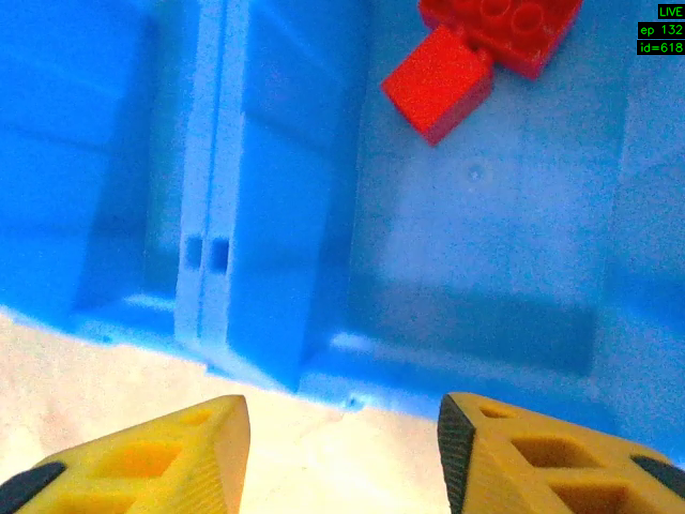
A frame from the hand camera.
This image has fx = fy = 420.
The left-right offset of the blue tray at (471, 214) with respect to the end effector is 6.6 cm right.
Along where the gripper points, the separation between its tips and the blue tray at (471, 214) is 13.5 cm.
